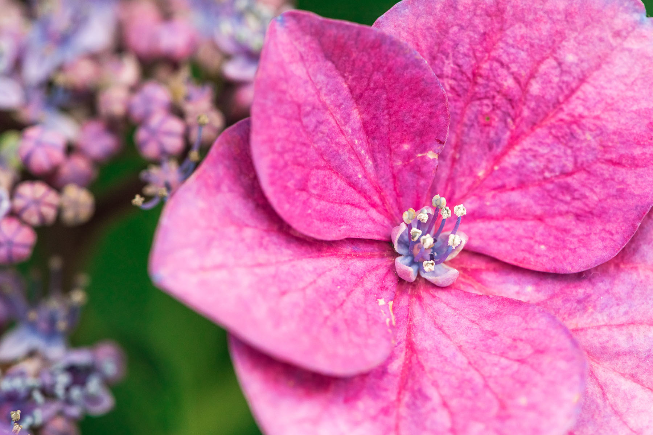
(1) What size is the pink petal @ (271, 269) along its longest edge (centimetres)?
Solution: I make the pink petal @ (271, 269) about 2.0 cm.
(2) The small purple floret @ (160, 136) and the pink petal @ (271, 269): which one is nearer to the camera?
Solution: That's the pink petal.
